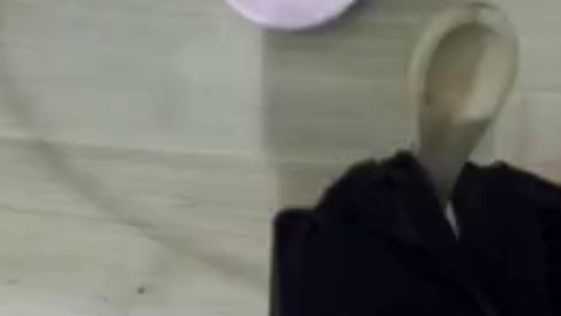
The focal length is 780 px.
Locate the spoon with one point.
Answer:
(461,93)

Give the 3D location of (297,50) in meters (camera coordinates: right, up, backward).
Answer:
(0.008, 0.051, -0.369)

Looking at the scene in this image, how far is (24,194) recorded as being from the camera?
0.391 m

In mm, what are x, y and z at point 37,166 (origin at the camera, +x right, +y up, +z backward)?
(-121, -4, -387)

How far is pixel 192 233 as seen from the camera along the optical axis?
39.6 cm

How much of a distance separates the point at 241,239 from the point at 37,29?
0.143 meters

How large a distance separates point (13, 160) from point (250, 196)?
11.9cm

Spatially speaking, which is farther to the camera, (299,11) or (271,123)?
(271,123)

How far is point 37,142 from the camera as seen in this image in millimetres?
383

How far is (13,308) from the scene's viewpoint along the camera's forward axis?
40.9 cm

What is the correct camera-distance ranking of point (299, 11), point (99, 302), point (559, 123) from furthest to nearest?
point (99, 302), point (559, 123), point (299, 11)

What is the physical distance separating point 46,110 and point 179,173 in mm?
72

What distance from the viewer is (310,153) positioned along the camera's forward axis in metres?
0.383

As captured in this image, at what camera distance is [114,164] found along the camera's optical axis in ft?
1.266

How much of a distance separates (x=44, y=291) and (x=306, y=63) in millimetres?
180

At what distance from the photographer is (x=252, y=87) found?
1.226 ft

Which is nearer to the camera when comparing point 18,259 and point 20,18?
point 20,18

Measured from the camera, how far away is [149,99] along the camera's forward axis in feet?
1.235
